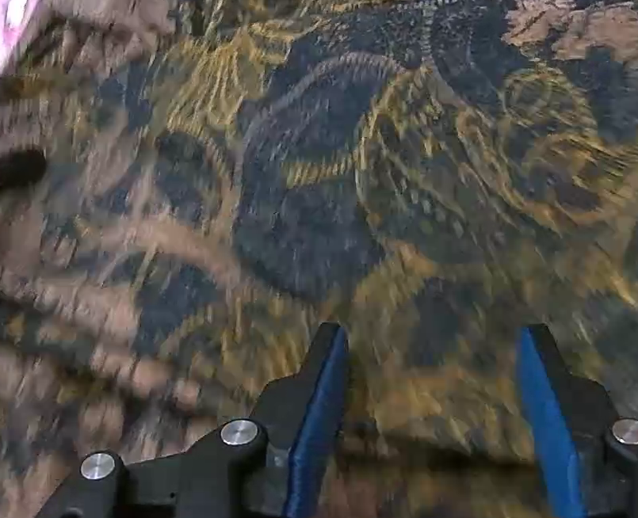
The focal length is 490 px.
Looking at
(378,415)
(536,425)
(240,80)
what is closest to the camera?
(536,425)

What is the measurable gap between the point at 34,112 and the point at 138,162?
0.10m

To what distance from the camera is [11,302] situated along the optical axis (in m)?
0.15

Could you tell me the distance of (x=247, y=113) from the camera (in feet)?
0.53

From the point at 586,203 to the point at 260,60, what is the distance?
0.402 ft

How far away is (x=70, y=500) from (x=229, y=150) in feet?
0.39

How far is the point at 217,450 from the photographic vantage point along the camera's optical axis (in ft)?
0.26

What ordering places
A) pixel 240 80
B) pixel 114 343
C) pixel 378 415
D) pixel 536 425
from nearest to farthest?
pixel 536 425
pixel 378 415
pixel 114 343
pixel 240 80

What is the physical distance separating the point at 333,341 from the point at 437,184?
5.3 cm

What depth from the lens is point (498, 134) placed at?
130mm

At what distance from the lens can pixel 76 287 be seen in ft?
0.49

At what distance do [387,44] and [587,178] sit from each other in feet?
0.26

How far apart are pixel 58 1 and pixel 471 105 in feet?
0.85

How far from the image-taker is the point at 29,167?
0.652 ft

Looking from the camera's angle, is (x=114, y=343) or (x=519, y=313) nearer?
(x=519, y=313)

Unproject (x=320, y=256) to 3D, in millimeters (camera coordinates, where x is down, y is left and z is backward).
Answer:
(-1, 0, -133)

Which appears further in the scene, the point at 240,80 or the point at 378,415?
the point at 240,80

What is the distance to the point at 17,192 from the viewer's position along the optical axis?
0.19m

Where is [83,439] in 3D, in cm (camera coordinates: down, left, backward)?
(5.4, 7.2, -12.7)

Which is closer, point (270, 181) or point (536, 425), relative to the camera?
point (536, 425)

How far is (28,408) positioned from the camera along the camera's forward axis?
5.33 inches

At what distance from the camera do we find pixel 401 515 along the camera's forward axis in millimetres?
98

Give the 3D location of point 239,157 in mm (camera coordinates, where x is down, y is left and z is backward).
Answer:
(-32, 26, -154)
